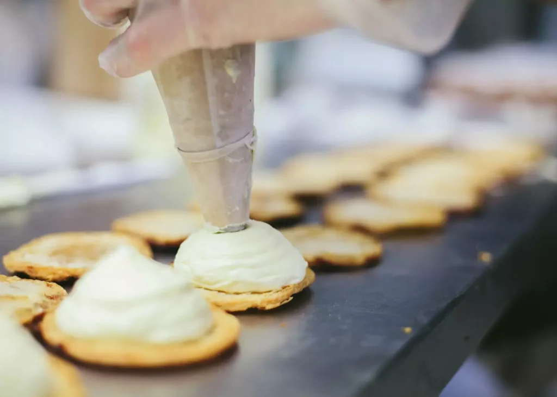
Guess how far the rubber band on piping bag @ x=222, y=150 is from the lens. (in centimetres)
39.4 cm

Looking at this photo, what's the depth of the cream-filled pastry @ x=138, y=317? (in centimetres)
35.5 cm

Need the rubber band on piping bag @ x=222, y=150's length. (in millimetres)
32 mm

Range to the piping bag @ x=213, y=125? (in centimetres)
38.8 cm

